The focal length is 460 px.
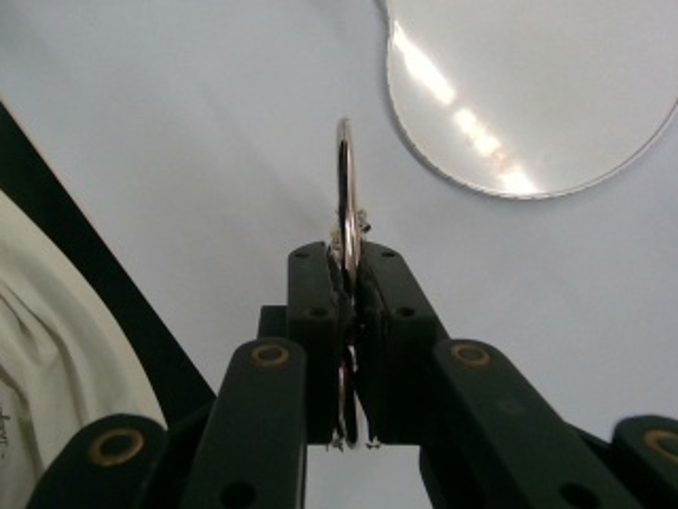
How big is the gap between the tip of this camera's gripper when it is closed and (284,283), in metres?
0.212

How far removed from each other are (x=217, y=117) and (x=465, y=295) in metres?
0.207

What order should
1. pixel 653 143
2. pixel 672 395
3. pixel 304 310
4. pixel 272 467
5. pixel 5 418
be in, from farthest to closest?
pixel 5 418, pixel 672 395, pixel 653 143, pixel 304 310, pixel 272 467

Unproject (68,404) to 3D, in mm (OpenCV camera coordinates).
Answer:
(-237, 131, 384)

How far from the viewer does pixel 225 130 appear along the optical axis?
31.5cm

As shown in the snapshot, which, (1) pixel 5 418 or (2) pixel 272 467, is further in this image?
(1) pixel 5 418

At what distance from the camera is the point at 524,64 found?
0.288 m

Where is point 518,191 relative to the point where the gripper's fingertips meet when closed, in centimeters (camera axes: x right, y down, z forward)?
(10.8, -4.4, 17.5)

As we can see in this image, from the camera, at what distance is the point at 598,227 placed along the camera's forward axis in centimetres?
29.7

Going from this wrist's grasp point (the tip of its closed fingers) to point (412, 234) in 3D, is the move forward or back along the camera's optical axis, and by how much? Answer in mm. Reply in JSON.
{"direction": "forward", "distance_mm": 196}

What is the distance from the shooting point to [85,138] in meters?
0.326

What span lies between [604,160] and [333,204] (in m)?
0.165

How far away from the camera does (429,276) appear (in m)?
0.311

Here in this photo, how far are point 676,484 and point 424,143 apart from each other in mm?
256

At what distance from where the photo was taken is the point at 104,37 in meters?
0.317

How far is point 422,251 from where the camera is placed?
1.015ft

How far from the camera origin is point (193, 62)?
0.312 m

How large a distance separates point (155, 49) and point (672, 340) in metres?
0.388

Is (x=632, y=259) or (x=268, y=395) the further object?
(x=632, y=259)

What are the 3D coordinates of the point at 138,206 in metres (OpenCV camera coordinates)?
(-0.147, -0.035, 0.327)

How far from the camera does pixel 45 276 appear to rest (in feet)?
1.328

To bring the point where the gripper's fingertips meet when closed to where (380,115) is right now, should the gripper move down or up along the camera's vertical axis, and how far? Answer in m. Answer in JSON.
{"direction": "up", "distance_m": 0.097}

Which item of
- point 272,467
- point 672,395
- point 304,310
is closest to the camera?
point 272,467

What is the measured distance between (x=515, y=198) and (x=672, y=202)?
0.092 m

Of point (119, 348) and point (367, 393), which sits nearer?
point (367, 393)

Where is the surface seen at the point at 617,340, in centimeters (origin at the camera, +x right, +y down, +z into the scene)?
(17.5, 5.4, 30.3)

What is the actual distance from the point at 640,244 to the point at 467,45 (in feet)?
0.532
